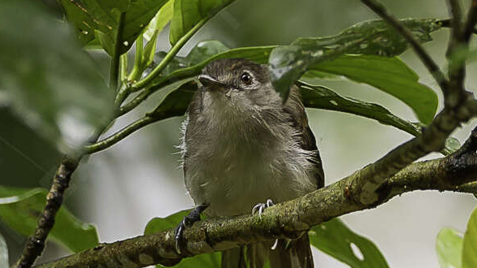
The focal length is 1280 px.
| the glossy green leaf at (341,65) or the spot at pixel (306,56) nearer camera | spot at pixel (306,56) |
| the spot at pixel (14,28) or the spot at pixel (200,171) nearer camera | spot at pixel (14,28) |
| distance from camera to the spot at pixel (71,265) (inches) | 20.7 |
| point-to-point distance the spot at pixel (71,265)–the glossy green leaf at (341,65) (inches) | 6.0 |
